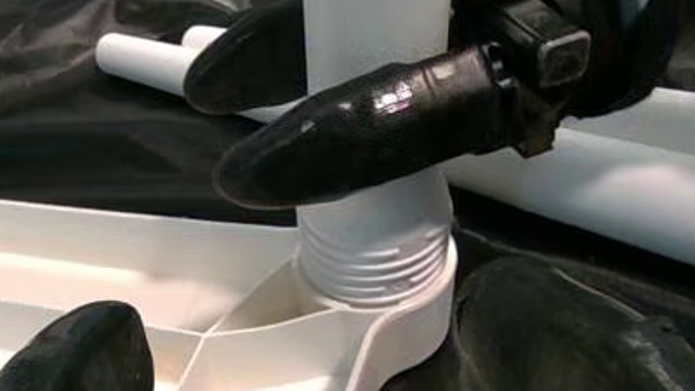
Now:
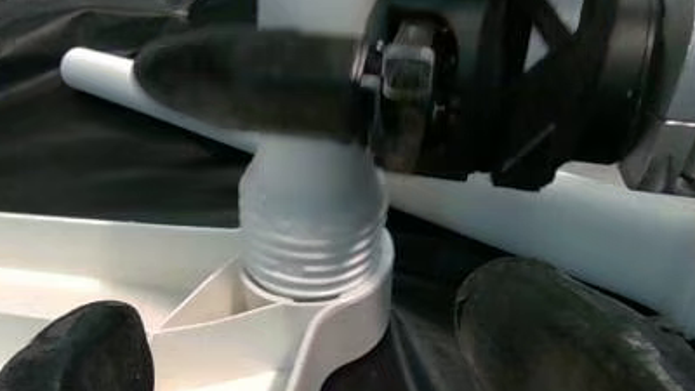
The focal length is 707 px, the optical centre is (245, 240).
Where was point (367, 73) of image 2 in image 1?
moved
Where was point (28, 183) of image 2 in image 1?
[66, 168]
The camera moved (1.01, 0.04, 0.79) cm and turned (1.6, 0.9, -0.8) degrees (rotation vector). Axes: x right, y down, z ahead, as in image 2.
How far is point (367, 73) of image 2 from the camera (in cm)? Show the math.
Match in image 1: it moved, so can't triangulate
Estimated depth ≈ 14.8 cm
